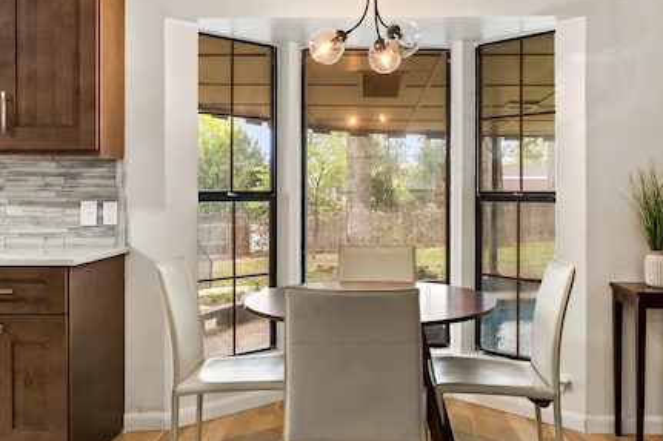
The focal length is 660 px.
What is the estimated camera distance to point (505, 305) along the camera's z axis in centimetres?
374

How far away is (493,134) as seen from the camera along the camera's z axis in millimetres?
3767

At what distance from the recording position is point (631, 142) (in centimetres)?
327

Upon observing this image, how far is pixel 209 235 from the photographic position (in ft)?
12.1

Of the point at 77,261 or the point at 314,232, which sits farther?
the point at 314,232

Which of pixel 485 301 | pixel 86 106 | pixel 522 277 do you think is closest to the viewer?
pixel 485 301

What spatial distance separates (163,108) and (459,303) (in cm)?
183

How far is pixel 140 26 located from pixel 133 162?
703 millimetres

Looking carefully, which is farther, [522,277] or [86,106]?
[522,277]

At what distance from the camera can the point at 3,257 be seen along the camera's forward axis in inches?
117

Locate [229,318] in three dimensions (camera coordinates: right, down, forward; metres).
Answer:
(-0.57, 0.55, 3.77)

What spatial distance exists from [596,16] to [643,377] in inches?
70.4

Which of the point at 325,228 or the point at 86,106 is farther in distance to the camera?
the point at 325,228

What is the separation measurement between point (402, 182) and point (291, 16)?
117cm

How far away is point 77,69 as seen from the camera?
3092 millimetres

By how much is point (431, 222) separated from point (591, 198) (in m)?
0.98

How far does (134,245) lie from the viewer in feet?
11.3

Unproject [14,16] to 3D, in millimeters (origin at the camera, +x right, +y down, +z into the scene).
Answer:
(-1471, -952, 3102)

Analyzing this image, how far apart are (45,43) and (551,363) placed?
8.64 ft

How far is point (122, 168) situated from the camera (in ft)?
11.3

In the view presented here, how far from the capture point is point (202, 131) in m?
3.62

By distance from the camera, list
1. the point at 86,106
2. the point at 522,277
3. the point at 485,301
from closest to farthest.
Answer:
1. the point at 485,301
2. the point at 86,106
3. the point at 522,277

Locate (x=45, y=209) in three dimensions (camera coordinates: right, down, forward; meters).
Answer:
(-1.46, -0.06, 3.45)
